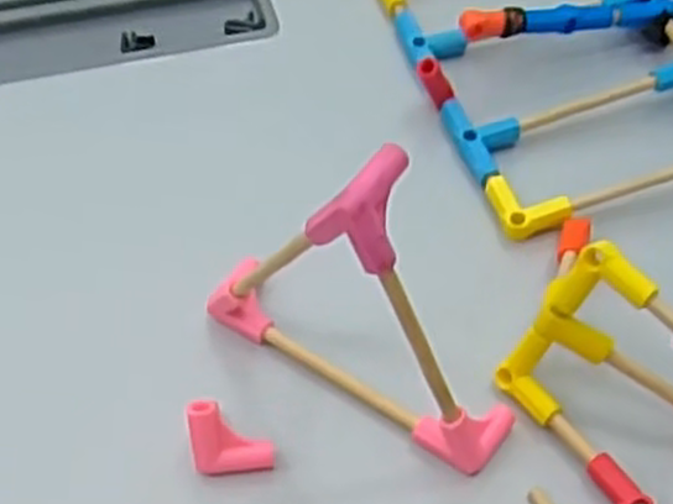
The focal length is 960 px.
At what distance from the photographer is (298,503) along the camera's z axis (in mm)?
300

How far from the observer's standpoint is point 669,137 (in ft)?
1.313

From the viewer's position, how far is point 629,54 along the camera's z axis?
1.415ft

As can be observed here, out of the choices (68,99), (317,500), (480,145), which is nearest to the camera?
(317,500)

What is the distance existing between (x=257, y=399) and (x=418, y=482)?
0.061 m

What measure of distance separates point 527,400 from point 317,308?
0.081 meters

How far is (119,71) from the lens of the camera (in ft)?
1.404

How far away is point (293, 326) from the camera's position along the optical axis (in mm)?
336

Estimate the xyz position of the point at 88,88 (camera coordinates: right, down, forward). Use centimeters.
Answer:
(-10.5, -6.8, 42.5)

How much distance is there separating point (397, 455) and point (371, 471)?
0.010m

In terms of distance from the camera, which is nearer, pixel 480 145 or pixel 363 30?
pixel 480 145

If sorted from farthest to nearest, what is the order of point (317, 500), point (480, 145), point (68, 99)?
point (68, 99)
point (480, 145)
point (317, 500)

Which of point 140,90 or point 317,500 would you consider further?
point 140,90

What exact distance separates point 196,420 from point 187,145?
0.558 ft

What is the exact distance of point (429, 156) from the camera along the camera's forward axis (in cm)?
39.3

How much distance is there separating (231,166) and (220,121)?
0.020m

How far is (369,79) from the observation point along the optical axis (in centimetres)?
41.8

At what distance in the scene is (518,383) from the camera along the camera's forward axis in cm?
31.4

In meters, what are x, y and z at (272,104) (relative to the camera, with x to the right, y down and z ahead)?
(-0.027, -0.062, 0.425)

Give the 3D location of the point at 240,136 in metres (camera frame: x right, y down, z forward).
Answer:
(-0.041, -0.048, 0.426)

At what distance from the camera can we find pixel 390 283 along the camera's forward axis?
0.265 metres

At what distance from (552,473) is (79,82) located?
25.9 cm

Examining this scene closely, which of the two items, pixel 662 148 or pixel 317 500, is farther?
pixel 662 148
